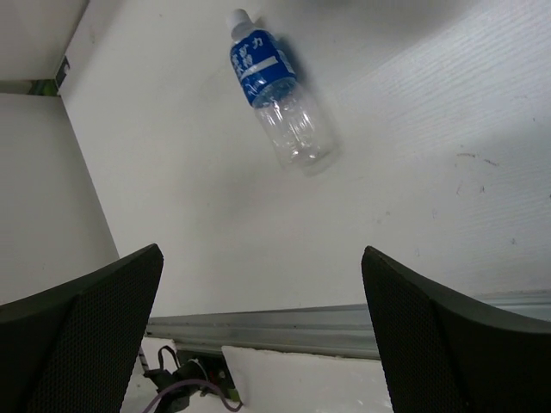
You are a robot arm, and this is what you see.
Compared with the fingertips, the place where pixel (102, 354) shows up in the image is lower.
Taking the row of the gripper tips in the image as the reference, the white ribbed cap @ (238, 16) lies above it.
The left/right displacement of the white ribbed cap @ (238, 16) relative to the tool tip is 4 cm to the left.
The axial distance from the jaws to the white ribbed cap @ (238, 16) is 36 cm.
